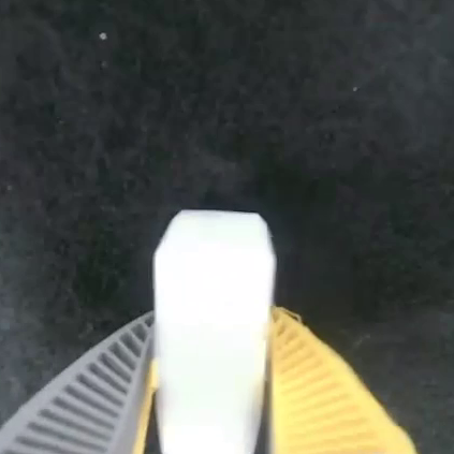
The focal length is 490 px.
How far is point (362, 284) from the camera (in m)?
0.11
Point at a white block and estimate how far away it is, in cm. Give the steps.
Pixel: (214, 352)
Opposite edges: (154, 341), (266, 341)
Apparent span = 266 - 154 = 112 px
Real span: about 2.4 cm
Depth = focal length * real span / apparent span = 490 * 2.4 / 112 = 10.5 cm
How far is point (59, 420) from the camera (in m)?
0.09
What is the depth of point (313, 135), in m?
0.10
